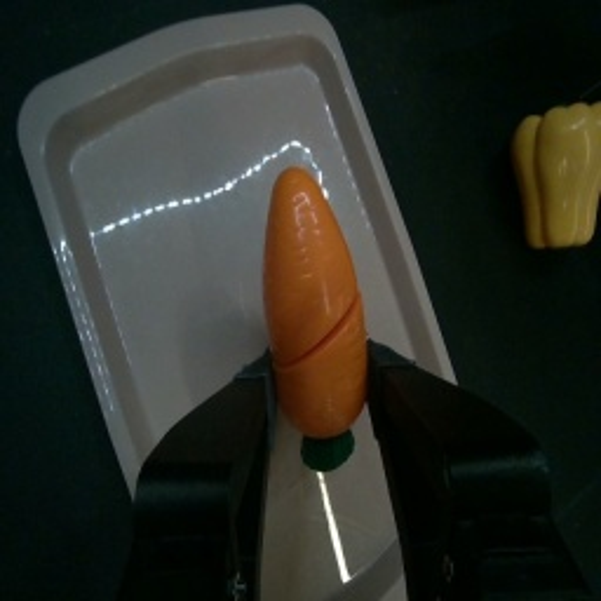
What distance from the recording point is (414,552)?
0.327 ft

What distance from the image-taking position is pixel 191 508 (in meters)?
0.070

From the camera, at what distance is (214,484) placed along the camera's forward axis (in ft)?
0.233

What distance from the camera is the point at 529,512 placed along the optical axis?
0.071m

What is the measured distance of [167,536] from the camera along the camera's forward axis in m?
0.070

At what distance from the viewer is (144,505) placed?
0.070 metres

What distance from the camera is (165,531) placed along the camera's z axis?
0.070m

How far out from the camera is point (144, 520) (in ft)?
0.229
